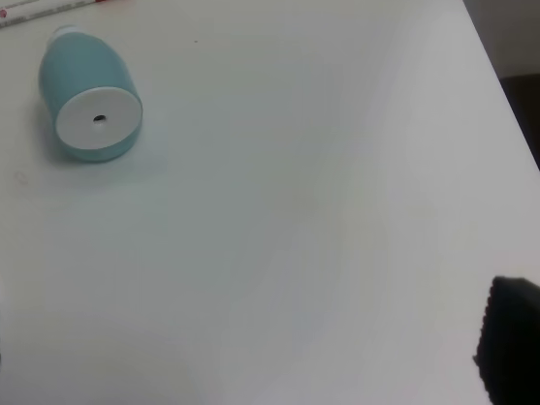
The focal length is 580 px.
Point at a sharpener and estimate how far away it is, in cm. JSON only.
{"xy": [89, 99], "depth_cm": 37.5}
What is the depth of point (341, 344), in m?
0.35
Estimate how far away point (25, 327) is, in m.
0.38
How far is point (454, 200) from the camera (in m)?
0.40
